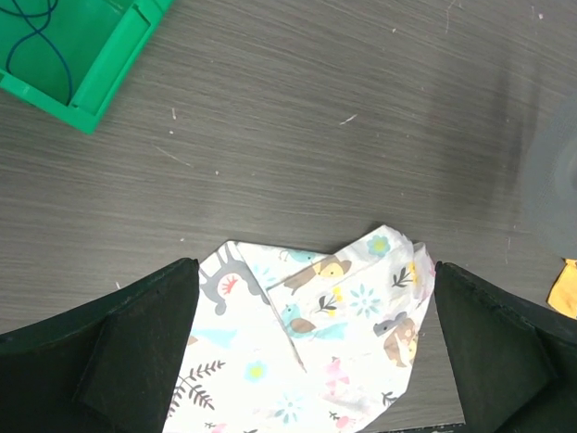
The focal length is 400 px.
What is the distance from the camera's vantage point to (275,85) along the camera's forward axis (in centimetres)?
41.7

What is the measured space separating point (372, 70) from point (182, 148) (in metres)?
0.232

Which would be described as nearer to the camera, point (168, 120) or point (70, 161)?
point (70, 161)

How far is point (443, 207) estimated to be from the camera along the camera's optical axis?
0.508 meters

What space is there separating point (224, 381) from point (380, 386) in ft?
0.582

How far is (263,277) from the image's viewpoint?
1.387ft

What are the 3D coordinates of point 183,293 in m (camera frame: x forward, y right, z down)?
(0.136, -0.034, 0.026)

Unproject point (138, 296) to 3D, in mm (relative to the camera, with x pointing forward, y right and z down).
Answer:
(106, -38, 20)

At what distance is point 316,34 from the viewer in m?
0.427

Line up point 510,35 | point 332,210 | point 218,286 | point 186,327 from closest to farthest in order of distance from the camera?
point 186,327, point 218,286, point 332,210, point 510,35

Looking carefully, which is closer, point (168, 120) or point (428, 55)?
point (168, 120)

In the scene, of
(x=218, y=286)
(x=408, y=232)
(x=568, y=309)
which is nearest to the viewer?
(x=218, y=286)

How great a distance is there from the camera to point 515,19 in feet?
1.726

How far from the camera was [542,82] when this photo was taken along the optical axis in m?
0.555

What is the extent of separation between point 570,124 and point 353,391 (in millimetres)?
383

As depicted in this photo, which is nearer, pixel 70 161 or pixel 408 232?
pixel 70 161

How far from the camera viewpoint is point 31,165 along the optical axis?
35.0 cm

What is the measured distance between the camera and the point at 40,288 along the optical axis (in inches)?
14.15

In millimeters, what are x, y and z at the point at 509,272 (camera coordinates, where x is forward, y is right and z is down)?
(563, 327, 82)

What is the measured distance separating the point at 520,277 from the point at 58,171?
60.1 cm

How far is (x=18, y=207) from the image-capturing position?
349 millimetres

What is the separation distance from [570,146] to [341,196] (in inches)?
9.95

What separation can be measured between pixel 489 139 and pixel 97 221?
19.09 inches
